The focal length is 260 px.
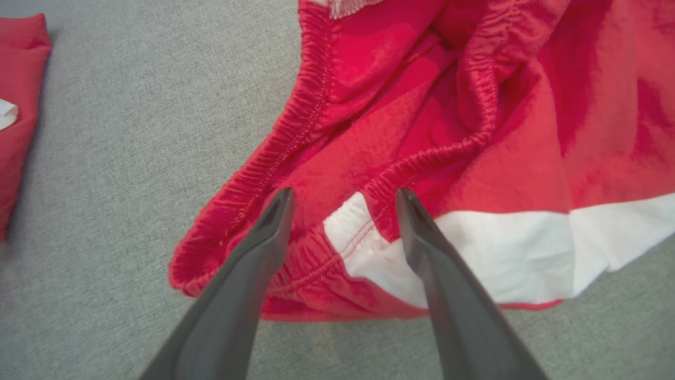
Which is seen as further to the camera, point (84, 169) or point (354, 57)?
point (84, 169)

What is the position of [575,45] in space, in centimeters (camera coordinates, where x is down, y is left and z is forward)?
(-6.0, -10.4, 10.7)

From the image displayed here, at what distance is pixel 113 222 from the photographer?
137 millimetres

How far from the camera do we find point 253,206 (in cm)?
11.5

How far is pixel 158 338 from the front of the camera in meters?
0.121

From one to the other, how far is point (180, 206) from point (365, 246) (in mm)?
101

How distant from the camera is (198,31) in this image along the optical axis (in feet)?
0.558

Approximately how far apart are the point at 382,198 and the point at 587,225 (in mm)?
97

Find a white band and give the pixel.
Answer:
[527, 247]

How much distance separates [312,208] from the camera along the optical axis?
0.110 metres

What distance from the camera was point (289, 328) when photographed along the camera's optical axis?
0.393 feet

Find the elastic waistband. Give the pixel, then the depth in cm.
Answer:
[311, 121], 11.4 cm

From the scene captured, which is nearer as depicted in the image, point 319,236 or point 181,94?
point 319,236

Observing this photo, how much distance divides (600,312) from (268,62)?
22.2 cm

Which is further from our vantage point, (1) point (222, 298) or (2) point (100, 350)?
(2) point (100, 350)

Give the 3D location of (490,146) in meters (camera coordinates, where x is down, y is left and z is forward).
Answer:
(-0.014, -0.060, 0.100)

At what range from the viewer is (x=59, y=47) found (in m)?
0.185

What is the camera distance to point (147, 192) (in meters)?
0.140

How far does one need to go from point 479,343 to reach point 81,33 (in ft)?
0.998
